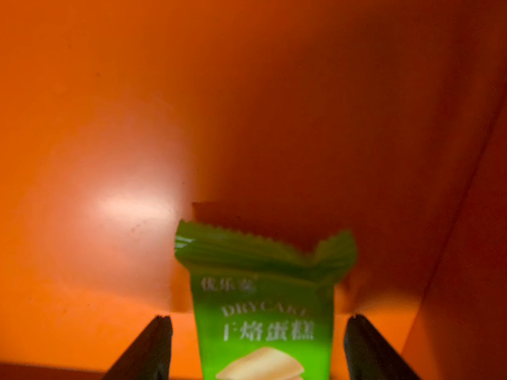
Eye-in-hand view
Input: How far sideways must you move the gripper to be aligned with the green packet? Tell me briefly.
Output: About 0.2 cm right.
